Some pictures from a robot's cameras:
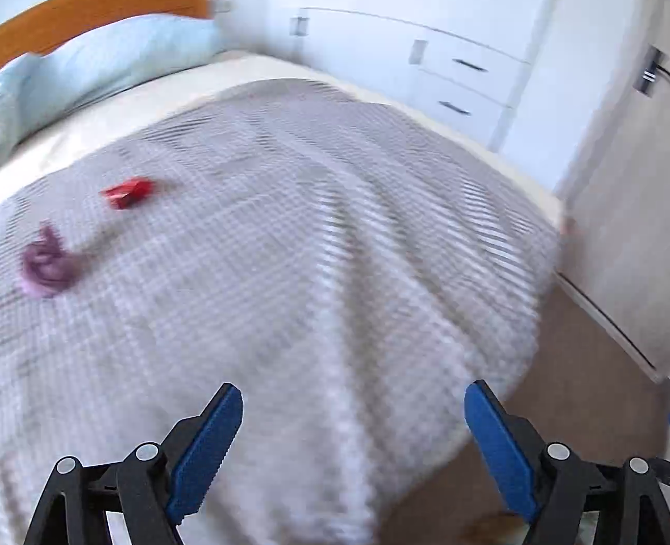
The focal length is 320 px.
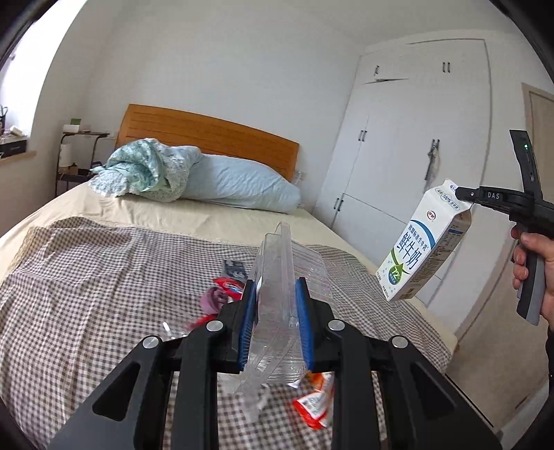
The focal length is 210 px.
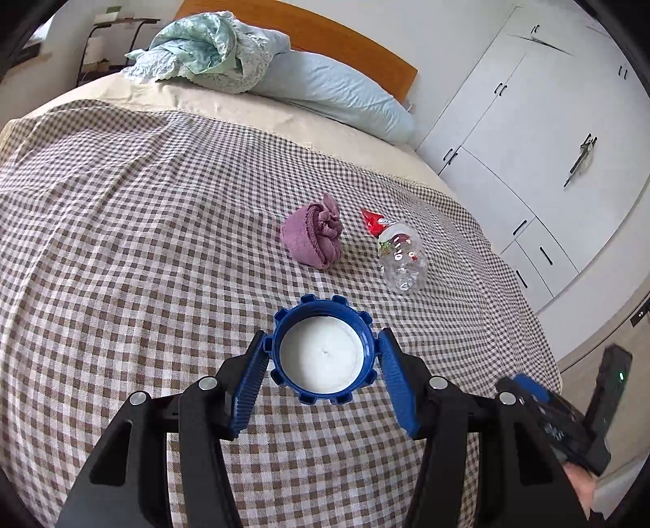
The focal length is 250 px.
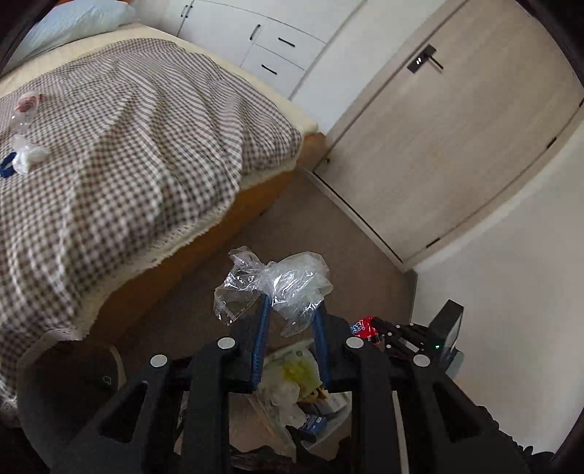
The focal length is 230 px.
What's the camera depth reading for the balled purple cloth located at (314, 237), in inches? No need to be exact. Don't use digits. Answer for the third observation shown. ten inches
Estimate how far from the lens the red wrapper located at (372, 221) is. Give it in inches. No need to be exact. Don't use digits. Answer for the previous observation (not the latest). sixteen inches
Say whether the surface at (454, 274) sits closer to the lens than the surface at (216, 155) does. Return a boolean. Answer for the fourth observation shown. false
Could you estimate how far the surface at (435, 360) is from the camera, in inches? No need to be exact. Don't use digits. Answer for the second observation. seventeen inches
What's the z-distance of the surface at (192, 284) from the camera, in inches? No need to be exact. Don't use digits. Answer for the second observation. twenty-one inches
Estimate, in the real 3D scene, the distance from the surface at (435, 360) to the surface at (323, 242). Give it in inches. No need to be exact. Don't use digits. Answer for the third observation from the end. thirty-four inches
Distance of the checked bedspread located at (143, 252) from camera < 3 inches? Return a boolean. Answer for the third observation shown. false
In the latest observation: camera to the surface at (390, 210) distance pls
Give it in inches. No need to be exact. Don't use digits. forty-five inches
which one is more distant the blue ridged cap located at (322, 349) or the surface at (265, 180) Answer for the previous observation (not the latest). the surface at (265, 180)
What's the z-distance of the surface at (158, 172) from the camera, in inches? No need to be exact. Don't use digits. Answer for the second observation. thirty-five inches
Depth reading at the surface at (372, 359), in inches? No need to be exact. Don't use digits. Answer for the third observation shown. four inches
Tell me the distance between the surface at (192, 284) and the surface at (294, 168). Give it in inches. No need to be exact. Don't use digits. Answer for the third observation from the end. seventy inches
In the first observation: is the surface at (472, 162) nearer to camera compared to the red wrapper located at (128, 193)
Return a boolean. false
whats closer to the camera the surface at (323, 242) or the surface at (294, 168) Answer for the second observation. the surface at (323, 242)
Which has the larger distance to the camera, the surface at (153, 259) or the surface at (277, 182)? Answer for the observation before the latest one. the surface at (277, 182)
